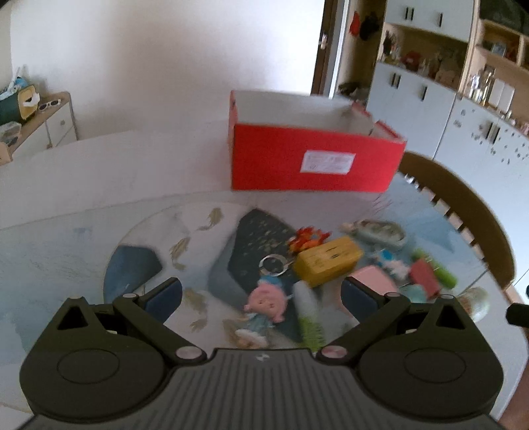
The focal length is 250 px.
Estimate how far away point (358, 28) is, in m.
2.113
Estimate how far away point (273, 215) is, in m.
0.340
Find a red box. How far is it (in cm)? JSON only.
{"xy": [287, 141], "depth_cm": 32.0}
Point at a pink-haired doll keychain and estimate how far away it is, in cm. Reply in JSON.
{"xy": [265, 308], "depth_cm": 20.9}
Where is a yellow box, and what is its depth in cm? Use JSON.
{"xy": [318, 265], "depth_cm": 24.2}
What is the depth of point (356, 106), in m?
0.484
